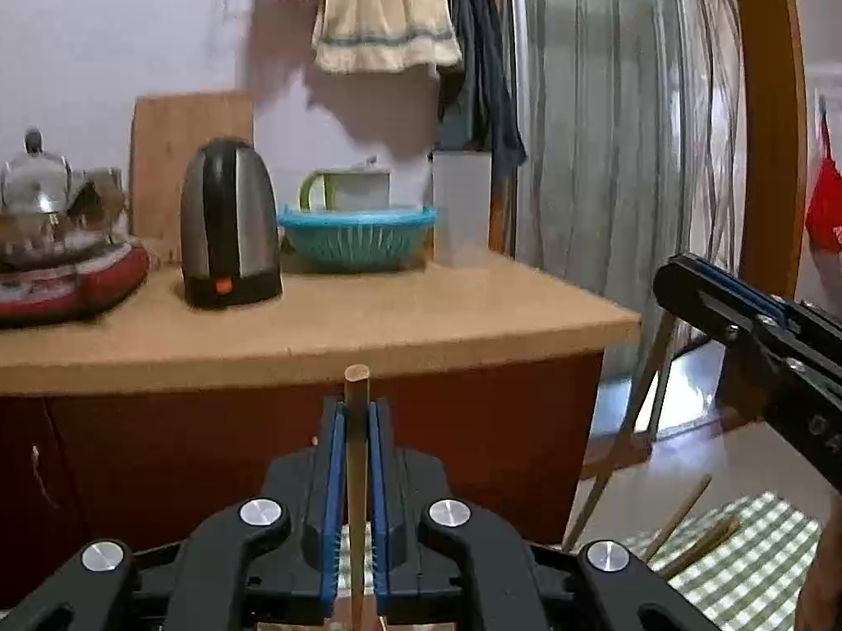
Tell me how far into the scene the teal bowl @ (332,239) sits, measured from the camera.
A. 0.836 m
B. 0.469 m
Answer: A.
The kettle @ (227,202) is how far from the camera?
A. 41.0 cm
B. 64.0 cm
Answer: B.
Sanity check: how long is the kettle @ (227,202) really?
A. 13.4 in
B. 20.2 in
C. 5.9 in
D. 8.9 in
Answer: D.
